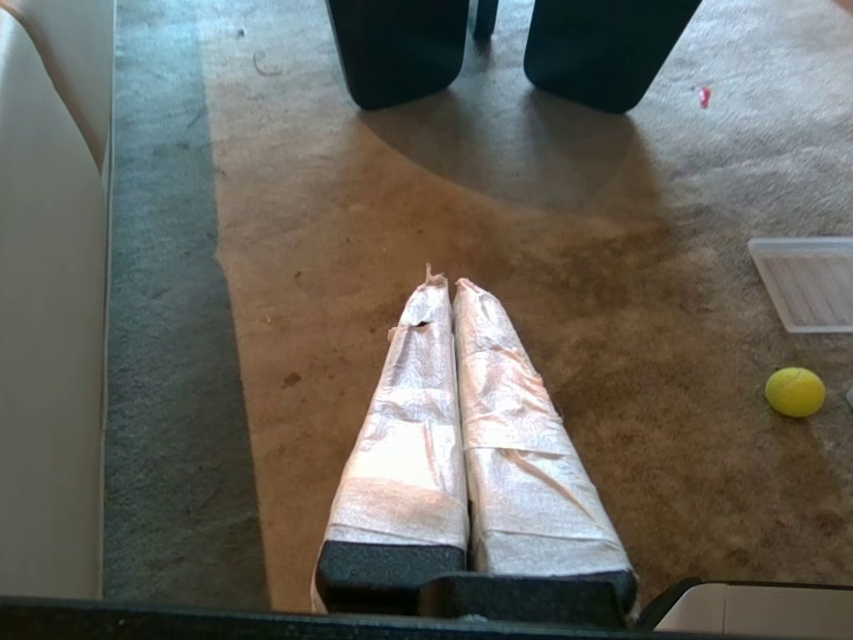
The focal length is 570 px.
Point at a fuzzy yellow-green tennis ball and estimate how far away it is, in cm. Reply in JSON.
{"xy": [795, 388], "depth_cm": 75.0}
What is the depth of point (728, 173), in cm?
104.9
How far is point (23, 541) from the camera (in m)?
0.382
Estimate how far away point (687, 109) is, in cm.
115.4
